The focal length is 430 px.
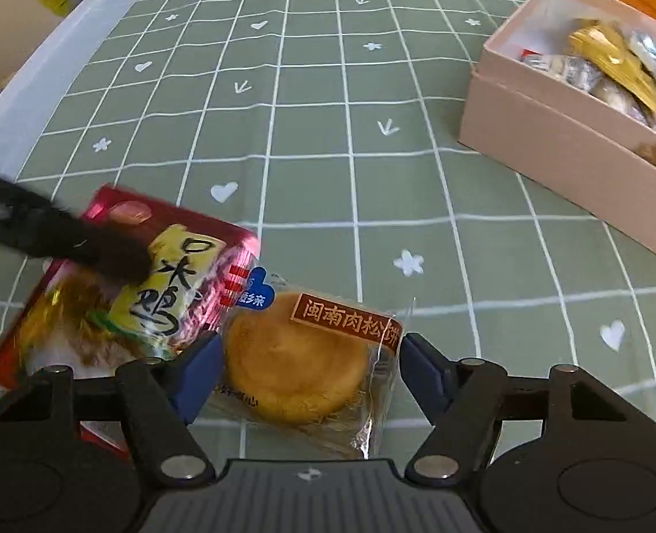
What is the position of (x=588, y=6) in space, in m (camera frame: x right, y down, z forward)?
(0.224, -0.213, 0.263)

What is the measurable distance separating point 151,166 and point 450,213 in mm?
178

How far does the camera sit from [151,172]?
0.240m

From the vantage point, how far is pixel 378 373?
0.138 meters

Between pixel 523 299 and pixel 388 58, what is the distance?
20.8 centimetres

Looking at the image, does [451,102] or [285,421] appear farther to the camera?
[451,102]

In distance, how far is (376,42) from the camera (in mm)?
310

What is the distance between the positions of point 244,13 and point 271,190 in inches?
9.43

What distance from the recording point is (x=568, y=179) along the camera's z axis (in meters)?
0.209

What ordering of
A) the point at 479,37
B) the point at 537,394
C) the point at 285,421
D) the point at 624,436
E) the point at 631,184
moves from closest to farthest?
the point at 624,436 < the point at 537,394 < the point at 285,421 < the point at 631,184 < the point at 479,37

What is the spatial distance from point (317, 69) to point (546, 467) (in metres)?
0.297

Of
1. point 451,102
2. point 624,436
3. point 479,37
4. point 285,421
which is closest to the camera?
point 624,436

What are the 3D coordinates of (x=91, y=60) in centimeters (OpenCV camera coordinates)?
(-22.6, -19.4, 33.0)

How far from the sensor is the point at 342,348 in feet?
0.456

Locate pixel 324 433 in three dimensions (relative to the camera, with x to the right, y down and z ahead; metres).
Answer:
(-0.001, 0.055, 0.134)

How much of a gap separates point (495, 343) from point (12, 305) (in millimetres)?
250

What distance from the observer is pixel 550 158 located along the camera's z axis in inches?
8.17

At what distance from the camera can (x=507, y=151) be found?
225 millimetres

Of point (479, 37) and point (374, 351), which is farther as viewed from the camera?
point (479, 37)

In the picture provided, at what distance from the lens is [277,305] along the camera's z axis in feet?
0.471

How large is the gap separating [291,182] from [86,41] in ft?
1.083

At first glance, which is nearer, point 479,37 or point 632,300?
point 632,300

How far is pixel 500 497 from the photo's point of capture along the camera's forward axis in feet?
0.161
